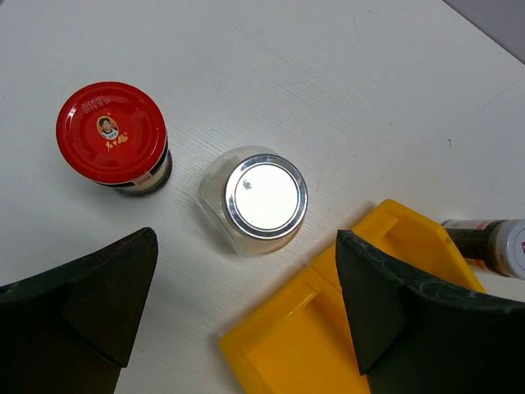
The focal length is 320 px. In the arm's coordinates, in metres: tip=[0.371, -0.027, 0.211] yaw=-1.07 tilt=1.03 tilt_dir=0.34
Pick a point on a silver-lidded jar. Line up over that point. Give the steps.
Silver-lidded jar: at (252, 190)
Spot straight below the gripper: (203, 237)
Error right in the picture ≈ 0.026 m
Error up in the picture ≈ 0.036 m
Picture right, in the arm's axes = (cos(yaw), sin(yaw)) = (cos(-1.07), sin(-1.07)) = (0.480, -0.877)
Picture up, in the arm's axes = (-sin(yaw), cos(yaw)) = (0.877, 0.480)
Move = error right × picture right + error up × picture up = 0.026 × (0.480, -0.877) + 0.036 × (0.877, 0.480) = (0.044, -0.006) m
New position = tip + move = (0.371, -0.027) + (0.044, -0.006) = (0.415, -0.033) m
Length of the move = √(0.044² + (-0.006)²) = 0.044 m
Lined up already (within 0.02 m)? 0.044 ≥ 0.02, so no
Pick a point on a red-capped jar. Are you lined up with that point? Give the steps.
Red-capped jar: at (111, 135)
Spot straight below the gripper: (203, 237)
Error right in the picture ≈ -0.071 m
Error up in the picture ≈ 0.063 m
Picture right, in the arm's axes = (cos(yaw), sin(yaw)) = (cos(-1.07), sin(-1.07)) = (0.480, -0.877)
Picture up, in the arm's axes = (-sin(yaw), cos(yaw)) = (0.877, 0.480)
Move = error right × picture right + error up × picture up = -0.071 × (0.480, -0.877) + 0.063 × (0.877, 0.480) = (0.021, 0.093) m
New position = tip + move = (0.371, -0.027) + (0.021, 0.093) = (0.392, 0.066) m
Length of the move = √(0.021² + 0.093²) = 0.095 m
Lined up (within 0.02 m)? 0.095 ≥ 0.02, so no
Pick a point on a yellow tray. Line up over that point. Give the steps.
Yellow tray: at (292, 348)
Spot straight below the gripper: (203, 237)
Error right in the picture ≈ 0.098 m
Error up in the picture ≈ -0.120 m
Picture right, in the arm's axes = (cos(yaw), sin(yaw)) = (cos(-1.07), sin(-1.07)) = (0.480, -0.877)
Picture up, in the arm's axes = (-sin(yaw), cos(yaw)) = (0.877, 0.480)
Move = error right × picture right + error up × picture up = 0.098 × (0.480, -0.877) + (-0.120) × (0.877, 0.480) = (-0.058, -0.144) m
New position = tip + move = (0.371, -0.027) + (-0.058, -0.144) = (0.313, -0.171) m
Length of the move = √((-0.058)² + (-0.144)²) = 0.155 m
Lined up already (within 0.02 m)? 0.155 ≥ 0.02, so no
